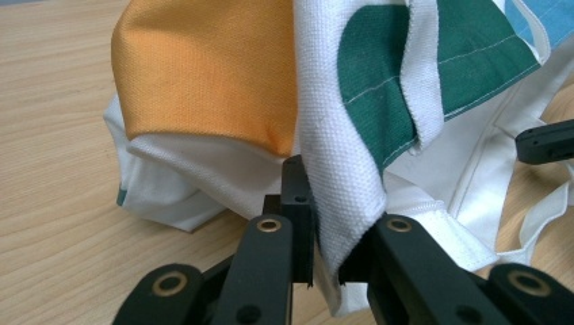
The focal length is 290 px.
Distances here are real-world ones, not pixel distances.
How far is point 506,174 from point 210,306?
0.269 m

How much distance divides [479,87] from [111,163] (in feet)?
0.804

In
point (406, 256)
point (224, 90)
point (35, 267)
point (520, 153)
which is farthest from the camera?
point (520, 153)

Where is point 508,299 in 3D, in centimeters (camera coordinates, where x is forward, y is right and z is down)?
(5.4, 4.1, 2.5)

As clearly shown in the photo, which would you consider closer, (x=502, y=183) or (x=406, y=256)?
(x=406, y=256)

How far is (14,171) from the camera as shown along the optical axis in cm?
21.5

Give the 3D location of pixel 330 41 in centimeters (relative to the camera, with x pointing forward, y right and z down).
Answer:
(7.4, 1.1, -3.1)

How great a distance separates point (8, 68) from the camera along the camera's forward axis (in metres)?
0.288

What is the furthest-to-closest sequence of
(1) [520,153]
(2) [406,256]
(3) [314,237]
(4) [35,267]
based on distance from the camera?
(1) [520,153], (4) [35,267], (3) [314,237], (2) [406,256]

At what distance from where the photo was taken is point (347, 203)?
0.076 metres

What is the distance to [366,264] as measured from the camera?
8.1 cm

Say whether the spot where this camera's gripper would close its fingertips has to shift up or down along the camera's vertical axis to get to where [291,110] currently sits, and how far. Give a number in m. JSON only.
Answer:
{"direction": "up", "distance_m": 0.029}

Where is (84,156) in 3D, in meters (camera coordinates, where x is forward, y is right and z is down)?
(0.228, -0.159, -0.005)

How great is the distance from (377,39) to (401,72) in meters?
0.013

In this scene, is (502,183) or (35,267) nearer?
(35,267)

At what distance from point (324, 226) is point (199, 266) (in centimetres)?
12.9

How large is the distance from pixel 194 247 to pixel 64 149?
0.139 metres

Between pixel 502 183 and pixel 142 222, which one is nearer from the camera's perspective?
pixel 142 222

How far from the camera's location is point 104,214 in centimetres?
20.0

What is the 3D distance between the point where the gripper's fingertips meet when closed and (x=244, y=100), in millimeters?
49

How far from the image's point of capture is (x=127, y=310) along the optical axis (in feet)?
0.168

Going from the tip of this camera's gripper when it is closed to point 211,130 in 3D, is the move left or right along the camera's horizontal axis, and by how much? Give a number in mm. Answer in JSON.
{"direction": "left", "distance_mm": 41}

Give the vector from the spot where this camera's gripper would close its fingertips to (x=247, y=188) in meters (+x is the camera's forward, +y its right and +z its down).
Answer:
(0.018, -0.028, 0.004)

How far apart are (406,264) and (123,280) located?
0.577 feet

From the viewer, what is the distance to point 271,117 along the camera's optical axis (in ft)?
0.400

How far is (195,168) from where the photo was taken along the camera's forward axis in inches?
4.43

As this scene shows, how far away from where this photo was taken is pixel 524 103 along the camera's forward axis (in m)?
0.264
